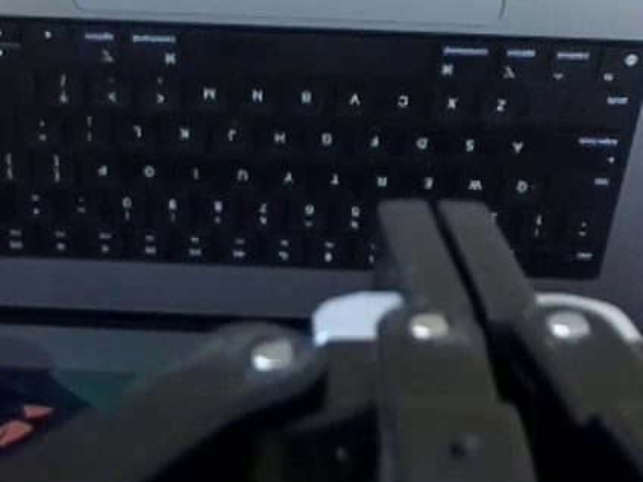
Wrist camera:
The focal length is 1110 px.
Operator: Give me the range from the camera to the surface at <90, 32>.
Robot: 41.1 centimetres
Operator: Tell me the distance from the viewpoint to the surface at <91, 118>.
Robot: 43.2 centimetres
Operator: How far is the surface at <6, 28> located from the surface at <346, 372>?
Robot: 31.9 centimetres
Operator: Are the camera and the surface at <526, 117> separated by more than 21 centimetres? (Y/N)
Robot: Y
